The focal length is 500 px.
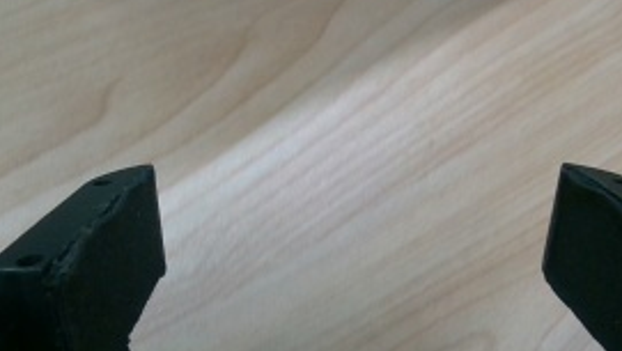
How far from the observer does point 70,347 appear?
0.222 ft

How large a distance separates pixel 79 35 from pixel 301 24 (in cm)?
8.1

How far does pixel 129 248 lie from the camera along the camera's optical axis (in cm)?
8.5

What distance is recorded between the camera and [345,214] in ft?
0.499

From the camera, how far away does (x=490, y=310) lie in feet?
0.454

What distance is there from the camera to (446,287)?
0.142 metres

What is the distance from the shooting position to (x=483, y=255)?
0.147m

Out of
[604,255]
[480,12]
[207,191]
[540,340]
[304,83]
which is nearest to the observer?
[604,255]

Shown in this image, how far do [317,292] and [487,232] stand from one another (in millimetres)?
56

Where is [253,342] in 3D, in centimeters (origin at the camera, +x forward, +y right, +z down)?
(13.2, -1.5, 4.5)

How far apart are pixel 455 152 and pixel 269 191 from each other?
0.206 ft

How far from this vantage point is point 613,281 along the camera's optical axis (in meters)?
0.075

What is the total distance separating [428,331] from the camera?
5.32 inches

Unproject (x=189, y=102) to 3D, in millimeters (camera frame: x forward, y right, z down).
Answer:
(171, -41, -25)

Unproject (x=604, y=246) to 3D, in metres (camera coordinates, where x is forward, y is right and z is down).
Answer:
(0.077, 0.047, 0.011)

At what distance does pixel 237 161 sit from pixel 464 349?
0.288 feet

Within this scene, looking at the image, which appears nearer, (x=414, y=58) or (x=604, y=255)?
(x=604, y=255)

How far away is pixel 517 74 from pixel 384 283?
0.319ft

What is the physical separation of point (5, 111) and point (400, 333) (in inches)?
5.65

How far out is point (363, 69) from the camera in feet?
0.596

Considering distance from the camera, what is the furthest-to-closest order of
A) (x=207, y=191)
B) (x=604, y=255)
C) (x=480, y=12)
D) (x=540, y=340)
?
(x=480, y=12) → (x=207, y=191) → (x=540, y=340) → (x=604, y=255)

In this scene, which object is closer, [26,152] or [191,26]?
[26,152]
